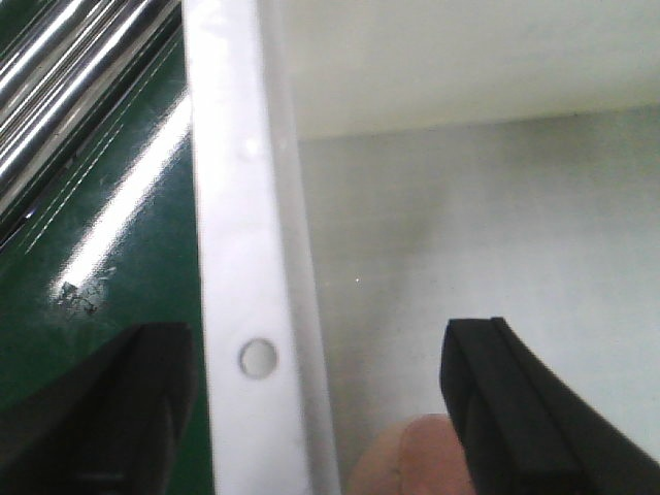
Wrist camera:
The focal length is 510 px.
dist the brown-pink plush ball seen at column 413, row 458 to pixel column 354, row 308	0.09 m
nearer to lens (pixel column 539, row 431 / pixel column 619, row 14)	pixel column 539, row 431
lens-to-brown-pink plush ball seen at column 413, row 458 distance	0.22 m
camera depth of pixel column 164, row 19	0.35 m
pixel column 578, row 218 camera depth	0.31 m
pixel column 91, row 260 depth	0.31 m
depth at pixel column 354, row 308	0.30 m
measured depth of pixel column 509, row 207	0.31 m
